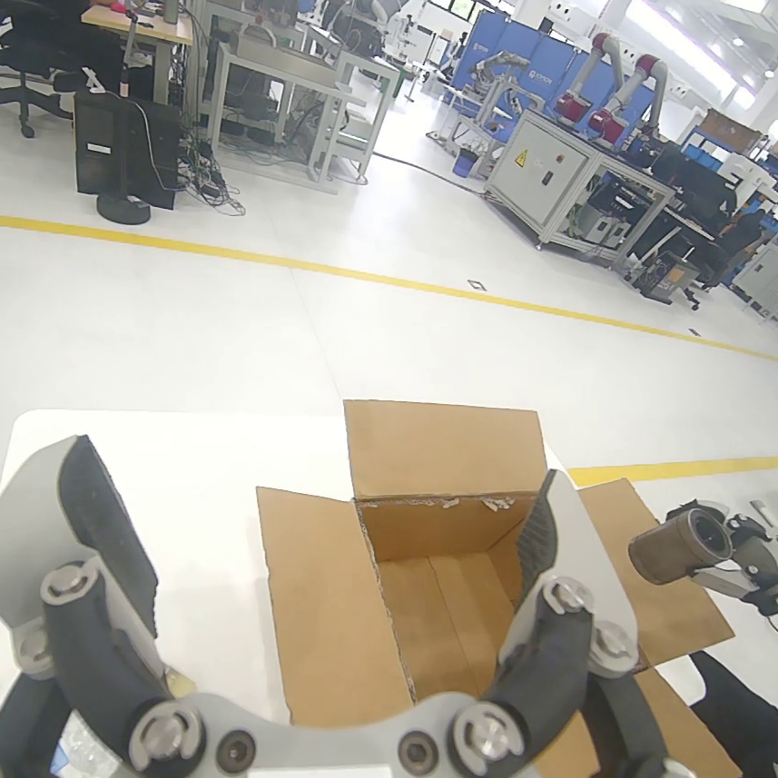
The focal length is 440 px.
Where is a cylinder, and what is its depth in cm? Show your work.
Position in the image: (691, 541)
Endpoints: (634, 565), (723, 528)
Span in pixels = sqrt((723 - 634)**2 + (565 - 528)**2) = 96 px
True span ~ 8.4 cm
Distance = focal length * true span / span in pixels = 440 * 8.4 / 96 = 38.5 cm
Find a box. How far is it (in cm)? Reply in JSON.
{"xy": [352, 611], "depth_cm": 37.9}
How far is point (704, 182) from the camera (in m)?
3.899
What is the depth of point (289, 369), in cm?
180.9
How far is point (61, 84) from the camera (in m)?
2.371
